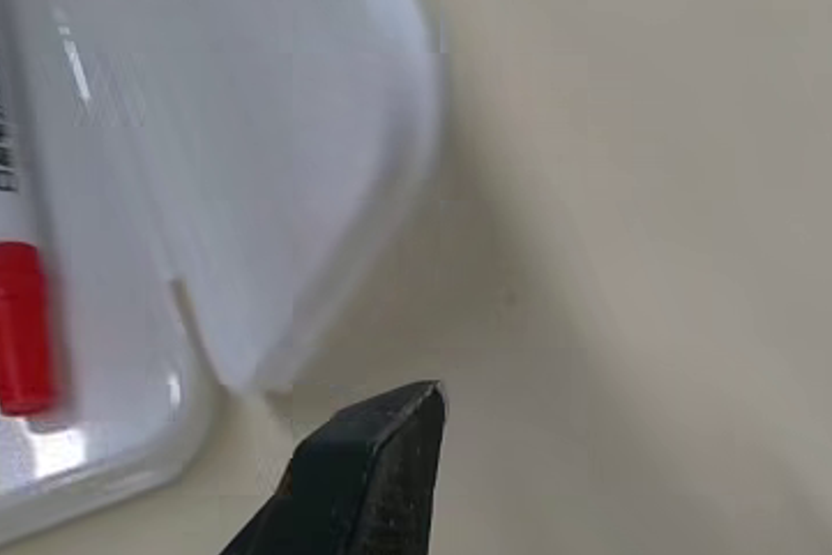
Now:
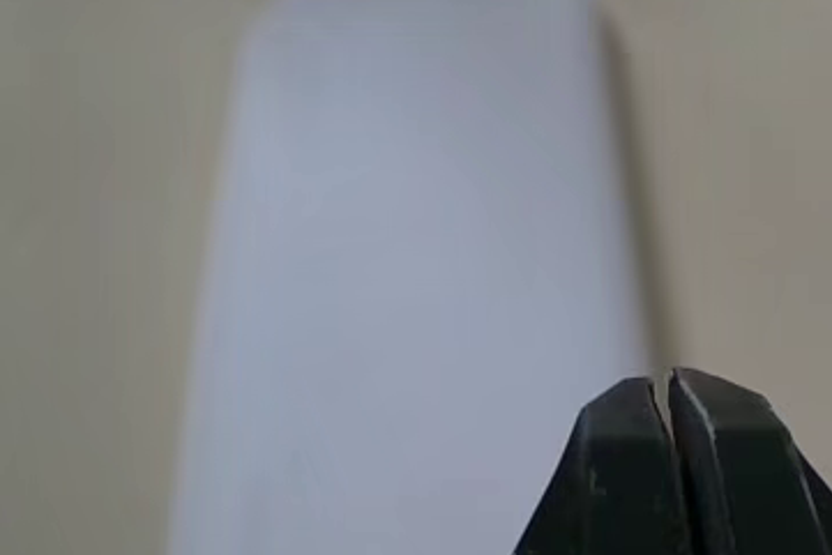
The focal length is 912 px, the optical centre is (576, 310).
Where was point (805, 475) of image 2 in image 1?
on the gripper
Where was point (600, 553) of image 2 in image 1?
on the gripper
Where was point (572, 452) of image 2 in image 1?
on the gripper
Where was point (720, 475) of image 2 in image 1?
on the gripper
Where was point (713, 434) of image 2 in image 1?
on the gripper
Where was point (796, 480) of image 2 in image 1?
on the gripper
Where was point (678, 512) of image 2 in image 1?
on the gripper
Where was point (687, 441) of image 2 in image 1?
on the gripper
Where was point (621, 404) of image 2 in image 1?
on the gripper
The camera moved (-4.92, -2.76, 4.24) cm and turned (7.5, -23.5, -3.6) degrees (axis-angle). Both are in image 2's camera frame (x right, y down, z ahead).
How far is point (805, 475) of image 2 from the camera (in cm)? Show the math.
Same point in image 1: it moves with the camera, so can't triangulate
Depth ≈ 7.3 cm
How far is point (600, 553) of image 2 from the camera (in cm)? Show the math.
Same point in image 1: it moves with the camera, so can't triangulate
Depth ≈ 6.6 cm
